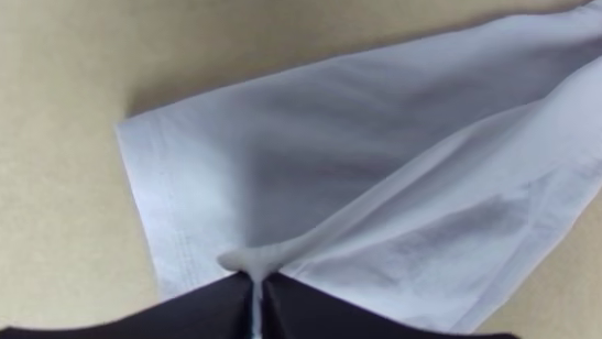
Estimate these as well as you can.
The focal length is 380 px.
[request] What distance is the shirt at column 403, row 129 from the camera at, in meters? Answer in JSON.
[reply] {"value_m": 0.207}
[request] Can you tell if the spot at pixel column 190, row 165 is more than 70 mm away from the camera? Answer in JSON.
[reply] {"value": true}
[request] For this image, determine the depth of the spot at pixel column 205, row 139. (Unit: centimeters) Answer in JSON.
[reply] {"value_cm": 17.2}
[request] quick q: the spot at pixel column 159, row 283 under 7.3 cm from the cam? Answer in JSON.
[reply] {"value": false}
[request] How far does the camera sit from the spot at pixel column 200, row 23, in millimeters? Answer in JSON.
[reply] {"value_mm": 182}
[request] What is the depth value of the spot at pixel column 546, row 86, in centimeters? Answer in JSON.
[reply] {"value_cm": 26.4}
